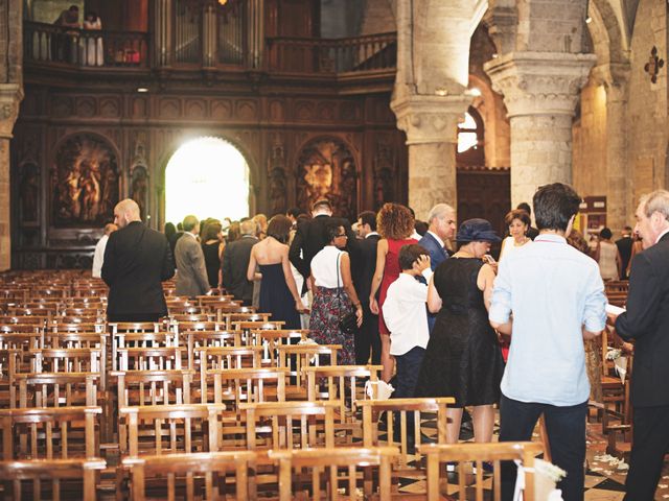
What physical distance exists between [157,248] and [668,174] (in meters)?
14.9

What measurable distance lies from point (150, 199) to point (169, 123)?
186 cm

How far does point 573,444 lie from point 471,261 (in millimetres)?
1680

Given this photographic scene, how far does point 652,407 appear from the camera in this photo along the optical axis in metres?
5.03

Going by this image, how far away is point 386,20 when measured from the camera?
2642 cm

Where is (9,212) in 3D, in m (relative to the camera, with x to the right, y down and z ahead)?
(-7.06, -0.83, 21.62)

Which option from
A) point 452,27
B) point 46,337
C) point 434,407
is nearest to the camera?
point 434,407

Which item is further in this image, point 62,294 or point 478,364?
point 62,294

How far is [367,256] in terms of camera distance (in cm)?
1029

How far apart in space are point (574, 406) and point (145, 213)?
1917cm

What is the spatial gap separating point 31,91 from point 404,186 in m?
8.85

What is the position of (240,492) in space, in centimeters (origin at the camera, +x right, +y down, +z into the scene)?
(-33, 86, 353)

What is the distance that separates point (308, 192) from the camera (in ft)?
78.4

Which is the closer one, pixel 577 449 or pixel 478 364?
pixel 577 449

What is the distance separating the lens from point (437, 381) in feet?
20.7

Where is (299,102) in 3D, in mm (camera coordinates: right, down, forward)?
(-837, -3535, 23750)

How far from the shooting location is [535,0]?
13.4m

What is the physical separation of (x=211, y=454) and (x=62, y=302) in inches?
324

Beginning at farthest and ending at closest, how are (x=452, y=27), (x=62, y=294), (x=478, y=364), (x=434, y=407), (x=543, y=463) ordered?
(x=452, y=27) > (x=62, y=294) > (x=478, y=364) > (x=434, y=407) > (x=543, y=463)

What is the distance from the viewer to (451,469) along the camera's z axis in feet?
22.7

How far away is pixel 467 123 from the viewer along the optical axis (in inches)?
1208

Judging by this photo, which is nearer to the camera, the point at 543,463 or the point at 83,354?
the point at 543,463

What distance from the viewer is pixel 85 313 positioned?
10258 millimetres
